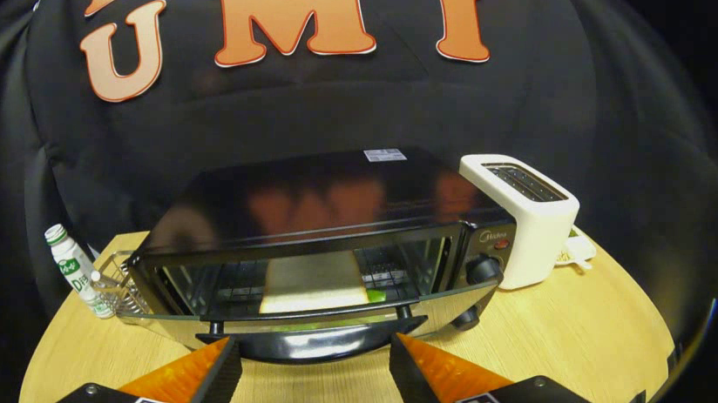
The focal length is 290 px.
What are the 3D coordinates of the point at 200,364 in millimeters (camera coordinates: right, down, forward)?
(-68, 84, 93)

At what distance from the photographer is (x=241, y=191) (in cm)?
27.5

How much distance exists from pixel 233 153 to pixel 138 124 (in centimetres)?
27.6

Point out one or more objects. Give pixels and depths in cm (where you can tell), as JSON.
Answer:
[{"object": "small white bottle", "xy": [77, 272], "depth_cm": 23.5}, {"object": "wire basket", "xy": [122, 295]}, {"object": "white pop-up toaster", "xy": [530, 227], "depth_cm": 32.3}, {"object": "black toaster oven", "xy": [321, 202], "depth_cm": 24.2}, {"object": "wooden table", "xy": [582, 337]}]

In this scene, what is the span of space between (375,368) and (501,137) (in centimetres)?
70.5

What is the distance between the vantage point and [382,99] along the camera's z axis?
0.609 meters

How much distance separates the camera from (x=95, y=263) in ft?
1.354

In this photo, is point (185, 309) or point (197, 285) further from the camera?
point (197, 285)

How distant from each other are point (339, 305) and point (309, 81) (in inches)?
20.71

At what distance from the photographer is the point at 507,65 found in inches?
23.72

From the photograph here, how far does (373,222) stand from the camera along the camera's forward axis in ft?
0.684

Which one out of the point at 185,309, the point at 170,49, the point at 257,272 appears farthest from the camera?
the point at 170,49

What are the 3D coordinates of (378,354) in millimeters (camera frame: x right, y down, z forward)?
(30, 200, 284)

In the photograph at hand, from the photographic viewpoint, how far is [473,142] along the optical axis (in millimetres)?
694

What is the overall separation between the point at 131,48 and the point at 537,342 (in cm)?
101.1

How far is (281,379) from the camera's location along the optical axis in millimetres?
246

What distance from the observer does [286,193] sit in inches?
10.37

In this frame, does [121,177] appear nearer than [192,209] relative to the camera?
No
